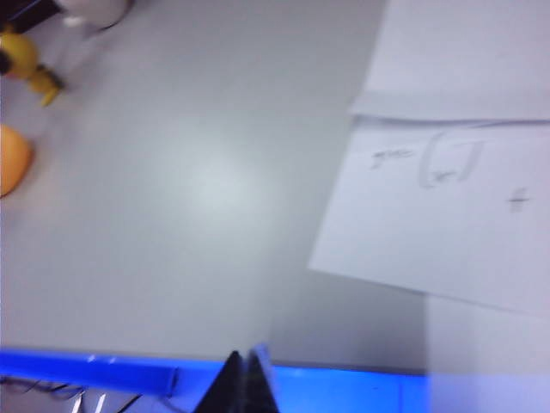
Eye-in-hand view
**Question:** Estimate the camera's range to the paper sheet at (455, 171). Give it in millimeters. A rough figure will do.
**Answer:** 136 mm

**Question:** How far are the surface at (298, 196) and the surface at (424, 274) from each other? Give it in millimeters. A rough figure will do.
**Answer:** 58 mm

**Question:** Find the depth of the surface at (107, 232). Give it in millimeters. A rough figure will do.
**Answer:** 201 mm

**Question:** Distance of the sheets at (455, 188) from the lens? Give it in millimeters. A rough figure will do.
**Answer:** 133 mm

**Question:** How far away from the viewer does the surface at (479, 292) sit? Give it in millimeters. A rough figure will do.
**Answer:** 116 mm

